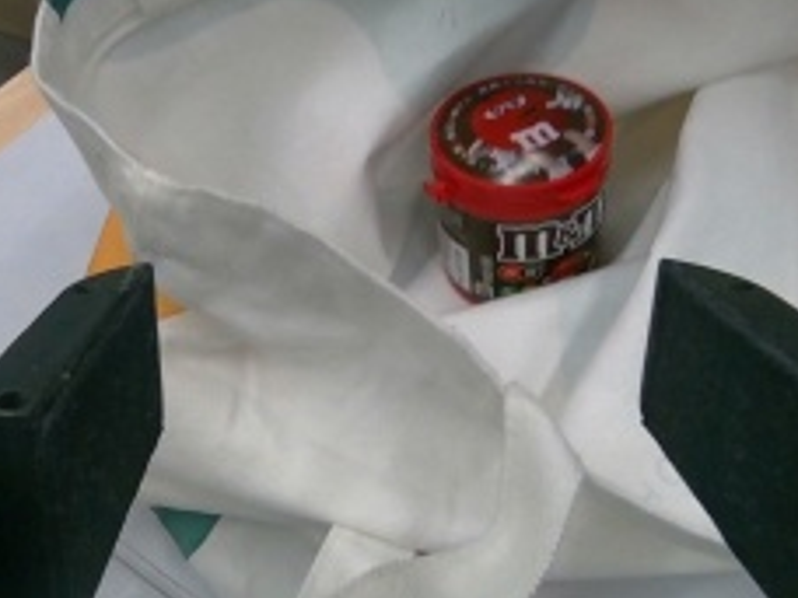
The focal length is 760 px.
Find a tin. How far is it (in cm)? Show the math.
Position in the image: (523, 124)
Edges: (425, 187), (603, 187)
Span in pixels = 603 - 425 = 178 px
True span ≈ 6.1 cm
Depth = focal length * true span / span in pixels = 760 * 6.1 / 178 = 26.0 cm
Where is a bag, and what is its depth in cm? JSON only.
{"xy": [796, 1], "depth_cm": 27.8}
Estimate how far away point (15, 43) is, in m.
1.786
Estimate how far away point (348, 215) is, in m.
0.298
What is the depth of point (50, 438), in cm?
6.8
